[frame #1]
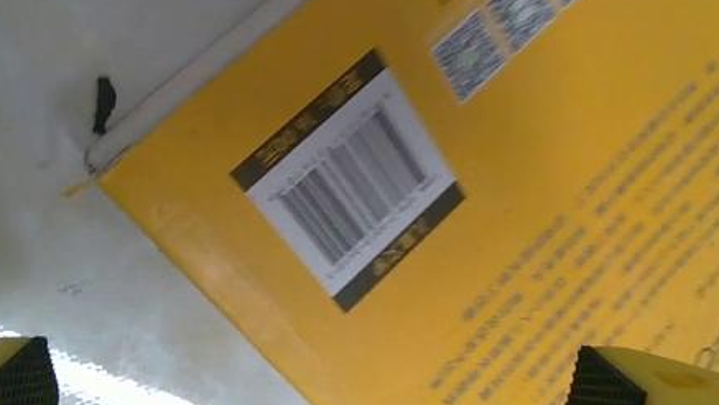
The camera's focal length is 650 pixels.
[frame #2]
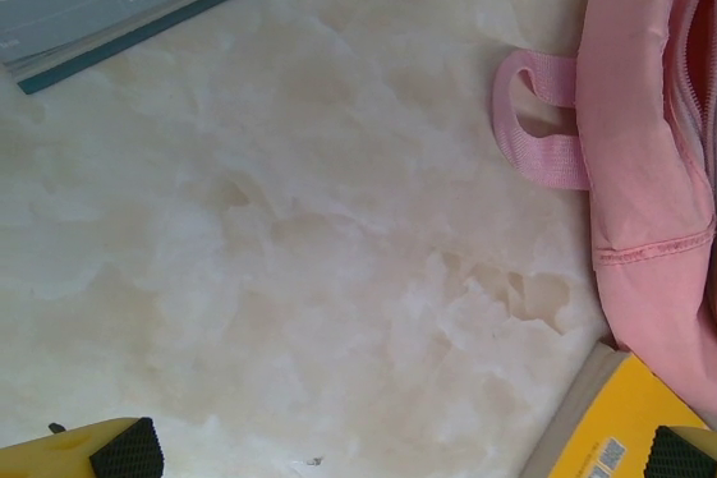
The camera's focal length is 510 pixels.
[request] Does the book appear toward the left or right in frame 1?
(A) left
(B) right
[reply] (B)
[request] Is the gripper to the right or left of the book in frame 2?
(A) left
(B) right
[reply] (B)
